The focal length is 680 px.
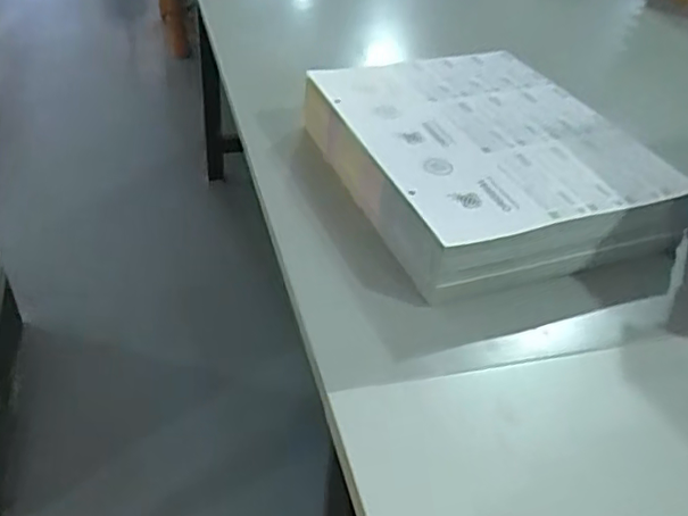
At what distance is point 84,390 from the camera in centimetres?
133.0

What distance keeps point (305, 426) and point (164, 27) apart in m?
1.187

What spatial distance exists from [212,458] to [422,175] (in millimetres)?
881

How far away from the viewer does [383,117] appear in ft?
2.180

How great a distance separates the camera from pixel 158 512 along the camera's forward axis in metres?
1.208

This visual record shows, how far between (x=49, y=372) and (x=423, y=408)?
106.3 cm

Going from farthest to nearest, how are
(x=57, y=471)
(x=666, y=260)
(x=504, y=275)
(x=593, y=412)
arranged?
(x=57, y=471) → (x=666, y=260) → (x=504, y=275) → (x=593, y=412)

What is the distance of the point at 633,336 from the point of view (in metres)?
0.577

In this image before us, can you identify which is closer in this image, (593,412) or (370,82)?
(593,412)

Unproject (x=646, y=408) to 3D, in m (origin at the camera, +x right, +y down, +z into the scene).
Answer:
(0.228, 0.114, 0.523)

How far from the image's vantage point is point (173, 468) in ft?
4.155

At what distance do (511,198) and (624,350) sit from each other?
0.155 meters

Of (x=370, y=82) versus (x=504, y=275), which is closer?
(x=504, y=275)

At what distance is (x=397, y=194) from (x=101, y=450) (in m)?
0.937

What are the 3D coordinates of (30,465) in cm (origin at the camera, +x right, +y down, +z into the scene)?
(-57.4, 38.0, 120.9)

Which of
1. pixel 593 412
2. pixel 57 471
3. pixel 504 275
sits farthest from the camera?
pixel 57 471

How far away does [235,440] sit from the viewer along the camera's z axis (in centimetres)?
130.6

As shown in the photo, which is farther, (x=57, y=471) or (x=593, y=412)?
(x=57, y=471)

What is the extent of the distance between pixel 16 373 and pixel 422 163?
103.8cm

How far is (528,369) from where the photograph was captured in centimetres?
53.7

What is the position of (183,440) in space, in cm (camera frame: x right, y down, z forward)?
(-31.3, 35.7, 130.7)

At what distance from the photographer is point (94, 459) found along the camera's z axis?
1254 mm

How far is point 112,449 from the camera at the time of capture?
1.272m
